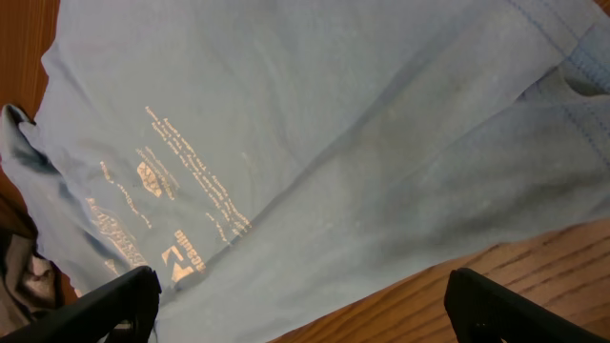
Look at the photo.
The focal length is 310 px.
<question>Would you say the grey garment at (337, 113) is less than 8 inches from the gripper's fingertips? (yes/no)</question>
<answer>yes</answer>
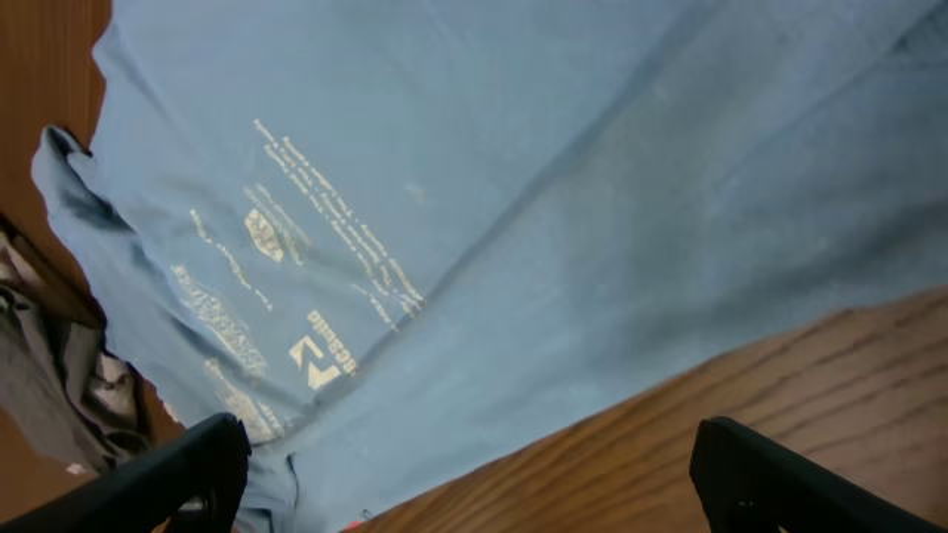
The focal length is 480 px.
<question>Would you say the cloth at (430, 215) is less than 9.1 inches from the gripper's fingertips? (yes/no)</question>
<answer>yes</answer>
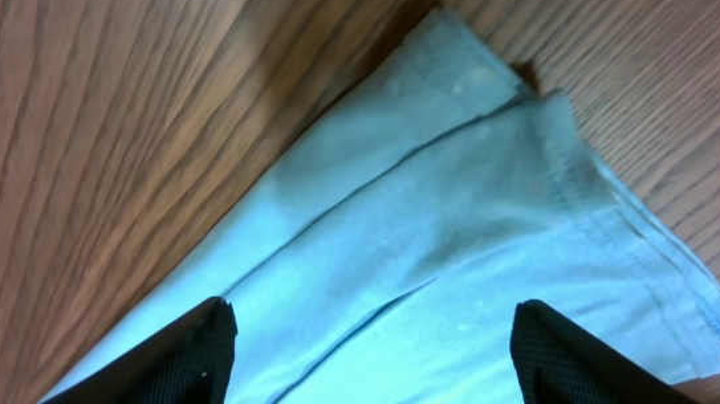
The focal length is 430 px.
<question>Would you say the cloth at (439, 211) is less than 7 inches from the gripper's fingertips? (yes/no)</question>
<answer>yes</answer>
